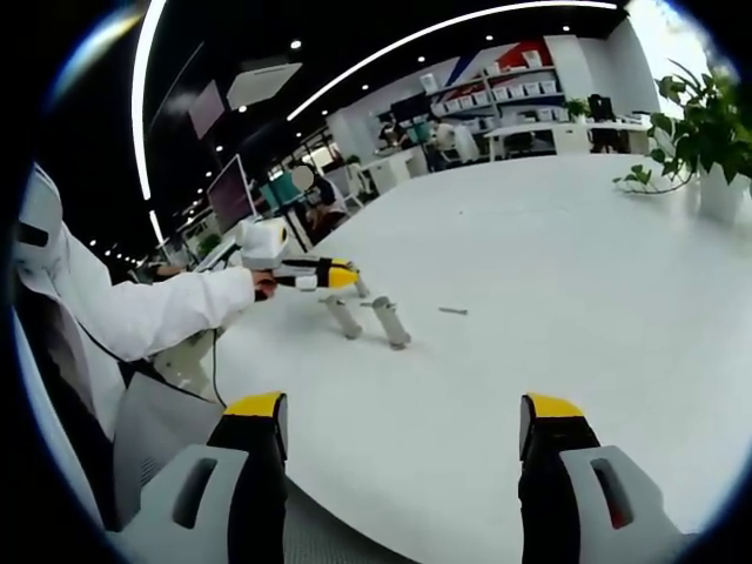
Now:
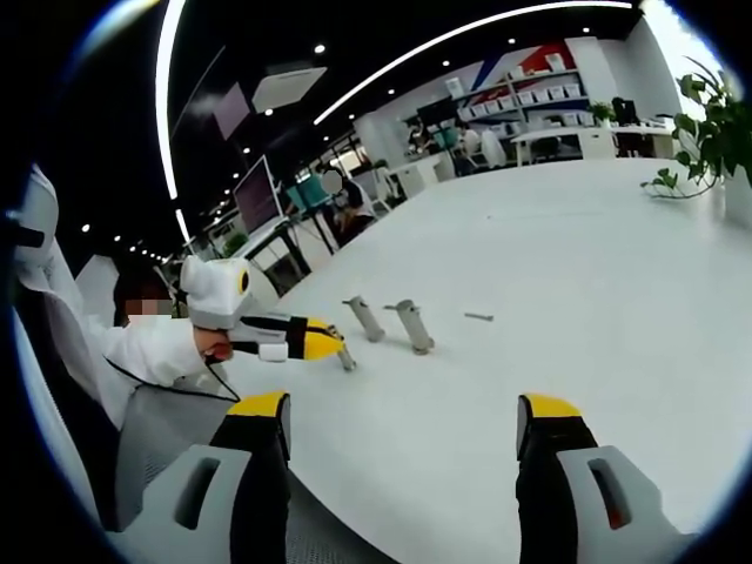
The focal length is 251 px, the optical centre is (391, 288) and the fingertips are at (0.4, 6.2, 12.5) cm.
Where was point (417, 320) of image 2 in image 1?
[393, 316]
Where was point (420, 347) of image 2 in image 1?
[396, 342]
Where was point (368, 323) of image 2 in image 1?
[345, 321]
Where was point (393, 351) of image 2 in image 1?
[370, 347]
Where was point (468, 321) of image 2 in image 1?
[442, 315]
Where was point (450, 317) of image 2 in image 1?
[425, 312]
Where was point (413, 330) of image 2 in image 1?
[389, 326]
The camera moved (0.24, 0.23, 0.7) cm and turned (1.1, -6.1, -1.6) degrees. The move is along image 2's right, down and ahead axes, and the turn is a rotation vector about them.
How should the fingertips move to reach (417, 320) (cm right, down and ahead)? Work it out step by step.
Same point in image 1: (393, 316)
Lens distortion: small
Without the rotation = (393, 316) rotated by (-1.1, 6.1, 1.6) degrees = (419, 322)
Parallax in x = 419 − 417 = 2 px, too small to triangulate
Depth by eye ≈ 25.5 cm
Right of the camera = (x − centre x) × depth / focal length = (417 − 391) × 25.5 / 251 = 2.6 cm
Down from the camera = (y − centre y) × depth / focal length = (320 − 288) × 25.5 / 251 = 3.3 cm
From the fingertips = (right, down, depth) − fingertips = (2.6, 3.3, 25.5) − (0.4, 6.2, 12.5) = (2.2, -2.9, 13.0) cm
Between the fingers? no
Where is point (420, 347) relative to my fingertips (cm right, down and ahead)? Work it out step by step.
Same point in image 1: (396, 342)
Lens distortion: small
Without the rotation = (396, 342) rotated by (-1.1, 6.1, 1.6) degrees = (421, 348)
Parallax in x = 421 − 420 = 1 px, too small to triangulate
Depth by eye ≈ 27.2 cm
Right of the camera = (x − centre x) × depth / focal length = (420 − 391) × 27.2 / 251 = 3.1 cm
Down from the camera = (y − centre y) × depth / focal length = (347 − 288) × 27.2 / 251 = 6.4 cm
From the fingertips = (right, down, depth) − fingertips = (3.1, 6.4, 27.2) − (0.4, 6.2, 12.5) = (2.7, 0.2, 14.7) cm
Between the fingers? no
